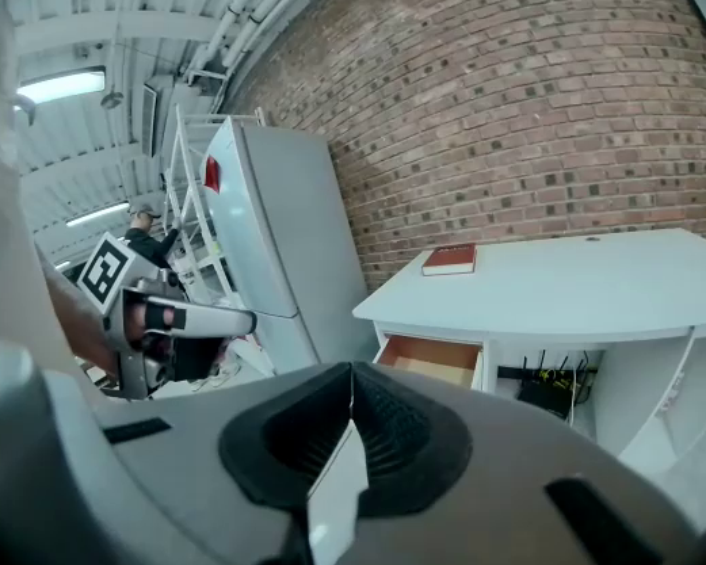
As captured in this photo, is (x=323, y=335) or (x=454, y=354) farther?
(x=323, y=335)

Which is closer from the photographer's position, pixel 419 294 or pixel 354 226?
pixel 419 294

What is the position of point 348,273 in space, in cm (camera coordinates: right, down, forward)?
(-2.3, -5.2, 111.9)

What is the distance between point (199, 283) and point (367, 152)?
73.38 inches

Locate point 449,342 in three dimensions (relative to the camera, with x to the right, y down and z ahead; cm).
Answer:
(25.1, 15.9, 50.3)

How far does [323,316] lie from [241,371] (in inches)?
50.83

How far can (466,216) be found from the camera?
803mm

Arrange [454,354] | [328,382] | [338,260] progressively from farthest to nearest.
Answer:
[338,260], [454,354], [328,382]

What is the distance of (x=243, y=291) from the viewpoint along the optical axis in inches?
41.10

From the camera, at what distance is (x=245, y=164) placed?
657 millimetres

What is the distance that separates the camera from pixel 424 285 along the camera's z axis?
24.35 inches

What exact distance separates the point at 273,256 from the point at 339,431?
761 millimetres

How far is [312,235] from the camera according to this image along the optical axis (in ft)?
3.04

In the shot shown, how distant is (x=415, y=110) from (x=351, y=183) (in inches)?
20.08

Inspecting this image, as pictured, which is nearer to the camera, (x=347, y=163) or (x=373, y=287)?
(x=347, y=163)

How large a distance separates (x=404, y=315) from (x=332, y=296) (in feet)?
1.87

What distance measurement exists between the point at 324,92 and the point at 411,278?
1180mm

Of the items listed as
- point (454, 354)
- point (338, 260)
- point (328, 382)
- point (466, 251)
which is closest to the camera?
point (328, 382)

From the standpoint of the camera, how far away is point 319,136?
3.119ft

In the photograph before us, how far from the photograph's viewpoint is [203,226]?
987mm

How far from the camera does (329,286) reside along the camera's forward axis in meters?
1.00

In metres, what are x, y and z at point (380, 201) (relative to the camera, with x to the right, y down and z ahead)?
(0.143, -0.430, 1.028)

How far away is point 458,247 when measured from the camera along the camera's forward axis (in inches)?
29.93
